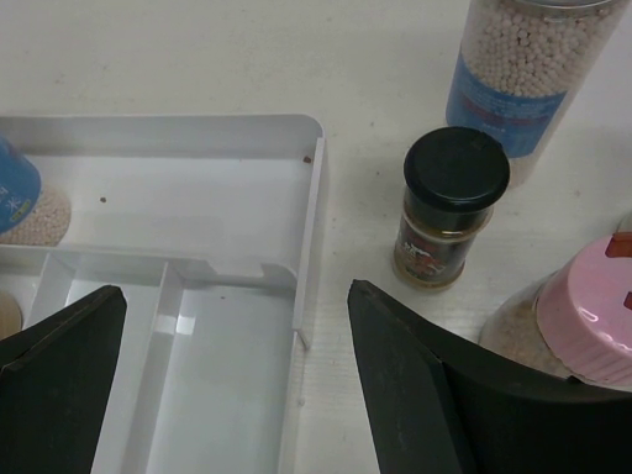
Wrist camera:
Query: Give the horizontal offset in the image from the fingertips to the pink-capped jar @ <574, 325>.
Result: right: 0.115 m
